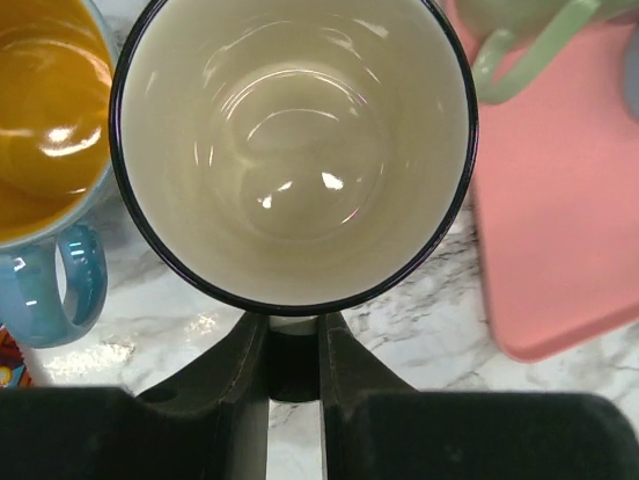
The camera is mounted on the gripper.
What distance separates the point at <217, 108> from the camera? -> 134 millimeters.
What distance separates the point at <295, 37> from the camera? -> 127 millimeters.
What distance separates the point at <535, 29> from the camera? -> 240 millimeters.
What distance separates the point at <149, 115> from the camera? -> 112 millimeters.
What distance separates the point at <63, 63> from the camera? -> 208 millimeters.
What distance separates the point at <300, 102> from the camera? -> 142 millimeters.
